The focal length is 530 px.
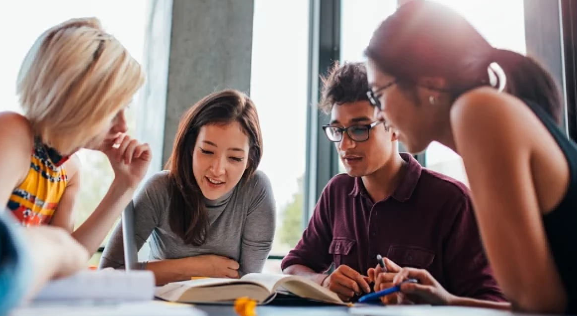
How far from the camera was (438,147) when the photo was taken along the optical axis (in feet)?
6.78

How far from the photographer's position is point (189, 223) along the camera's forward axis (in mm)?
1827

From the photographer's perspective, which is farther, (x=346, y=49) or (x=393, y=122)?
(x=346, y=49)

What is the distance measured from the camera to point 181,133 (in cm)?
187

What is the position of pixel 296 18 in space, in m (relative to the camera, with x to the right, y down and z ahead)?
(0.05, -0.88, 3.30)

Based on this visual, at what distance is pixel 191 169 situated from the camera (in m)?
1.88

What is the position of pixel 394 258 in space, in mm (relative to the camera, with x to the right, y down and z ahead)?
(310, 294, 1551)

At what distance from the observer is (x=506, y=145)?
2.77ft

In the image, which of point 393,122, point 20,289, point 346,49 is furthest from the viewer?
point 346,49

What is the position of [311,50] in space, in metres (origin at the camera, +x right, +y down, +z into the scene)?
(0.13, -0.63, 3.11)

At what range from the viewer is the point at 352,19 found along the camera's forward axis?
291 cm

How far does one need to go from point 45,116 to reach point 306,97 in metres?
2.06

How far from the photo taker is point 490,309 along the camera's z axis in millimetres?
943

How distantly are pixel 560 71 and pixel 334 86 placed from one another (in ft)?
2.15

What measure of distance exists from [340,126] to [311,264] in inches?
18.4

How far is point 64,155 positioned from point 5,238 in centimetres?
90

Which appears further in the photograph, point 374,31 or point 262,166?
point 262,166

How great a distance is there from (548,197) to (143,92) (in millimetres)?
2559

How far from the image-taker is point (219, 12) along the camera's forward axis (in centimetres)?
323

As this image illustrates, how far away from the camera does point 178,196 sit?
1.84 metres

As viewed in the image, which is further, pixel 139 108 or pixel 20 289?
pixel 139 108

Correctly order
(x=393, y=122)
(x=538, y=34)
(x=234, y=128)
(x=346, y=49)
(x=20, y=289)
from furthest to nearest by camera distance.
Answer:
(x=346, y=49)
(x=234, y=128)
(x=538, y=34)
(x=393, y=122)
(x=20, y=289)

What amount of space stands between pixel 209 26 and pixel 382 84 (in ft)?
7.26
